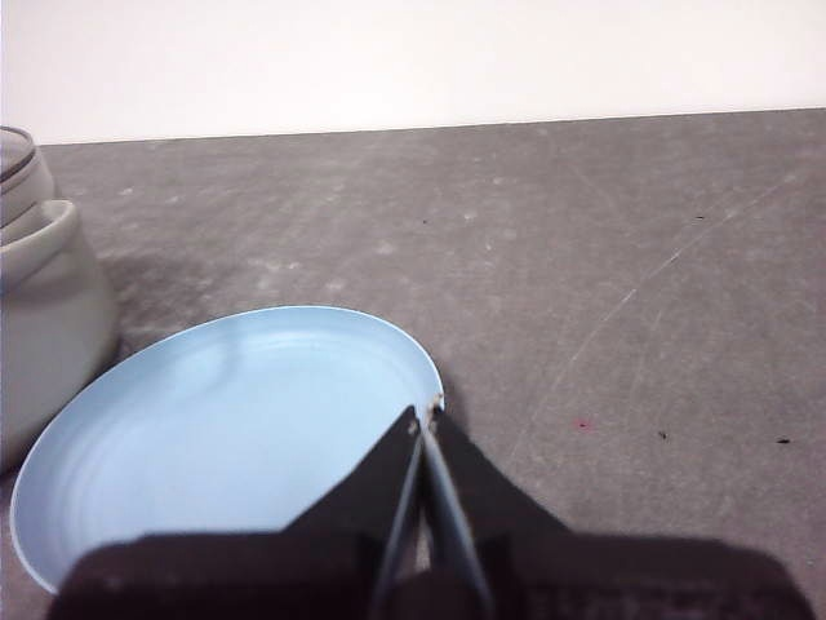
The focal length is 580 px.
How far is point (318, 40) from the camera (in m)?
0.73
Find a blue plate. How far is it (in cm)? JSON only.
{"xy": [220, 428], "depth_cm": 31.4}
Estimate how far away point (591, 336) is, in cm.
35.0
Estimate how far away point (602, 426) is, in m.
0.29
